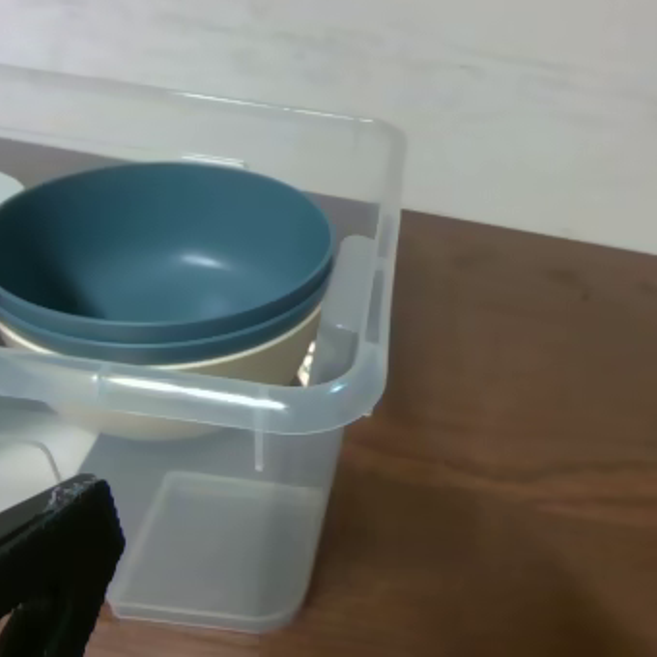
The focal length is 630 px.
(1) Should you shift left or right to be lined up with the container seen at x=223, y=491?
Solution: left
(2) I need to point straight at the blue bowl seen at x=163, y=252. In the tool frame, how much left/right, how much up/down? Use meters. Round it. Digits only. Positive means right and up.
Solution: [-0.15, -0.05]
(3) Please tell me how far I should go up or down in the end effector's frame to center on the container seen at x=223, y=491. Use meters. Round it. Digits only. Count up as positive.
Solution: -0.13
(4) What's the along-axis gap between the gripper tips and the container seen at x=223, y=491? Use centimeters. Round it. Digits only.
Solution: 16
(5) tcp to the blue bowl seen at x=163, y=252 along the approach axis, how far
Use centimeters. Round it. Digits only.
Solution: 28
